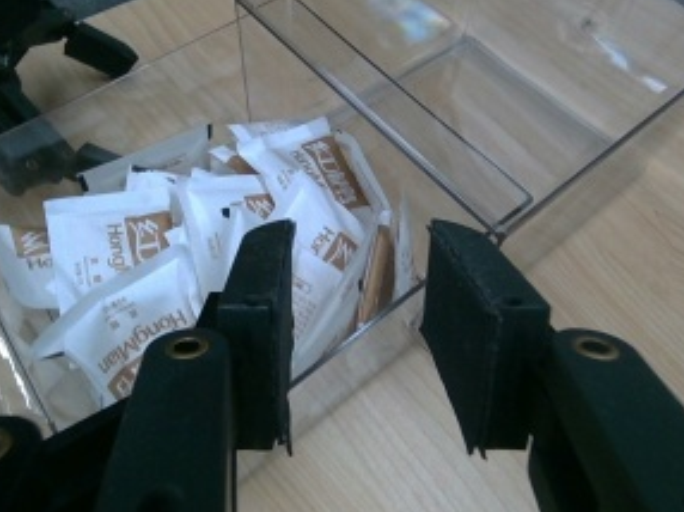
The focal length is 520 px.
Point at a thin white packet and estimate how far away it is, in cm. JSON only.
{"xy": [108, 228], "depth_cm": 21.4}
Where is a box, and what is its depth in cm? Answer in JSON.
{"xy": [491, 56], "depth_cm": 37.0}
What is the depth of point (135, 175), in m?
0.234
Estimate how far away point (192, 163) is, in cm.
26.0
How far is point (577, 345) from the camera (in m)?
0.069
